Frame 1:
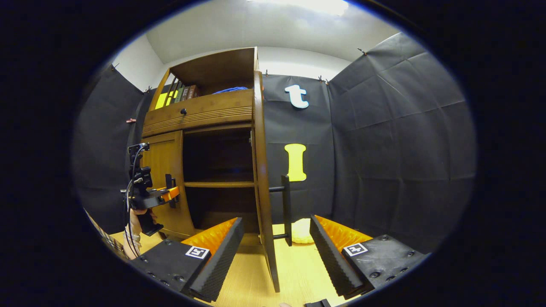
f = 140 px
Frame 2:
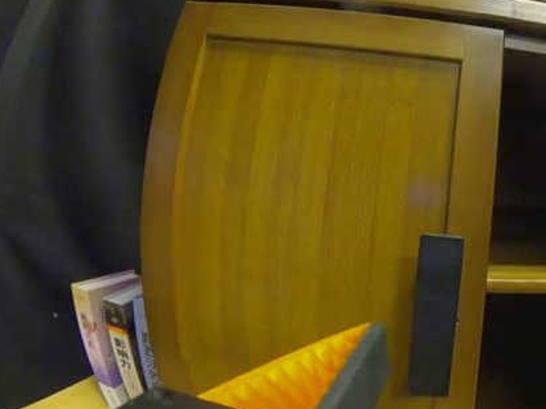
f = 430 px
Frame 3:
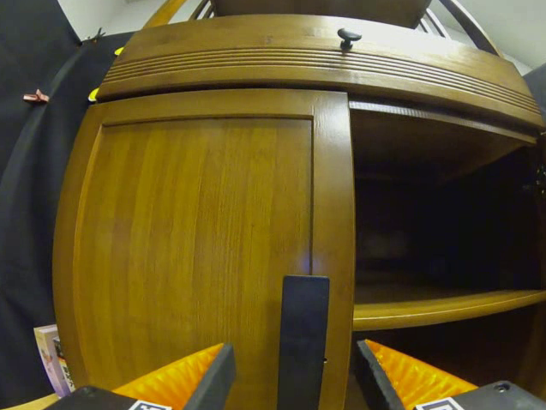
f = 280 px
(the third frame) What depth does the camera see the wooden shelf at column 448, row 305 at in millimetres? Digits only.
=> 219
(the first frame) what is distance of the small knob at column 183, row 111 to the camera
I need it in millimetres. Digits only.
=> 290
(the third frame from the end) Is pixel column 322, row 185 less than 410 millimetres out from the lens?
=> no
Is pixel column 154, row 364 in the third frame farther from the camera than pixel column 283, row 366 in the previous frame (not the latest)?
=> yes
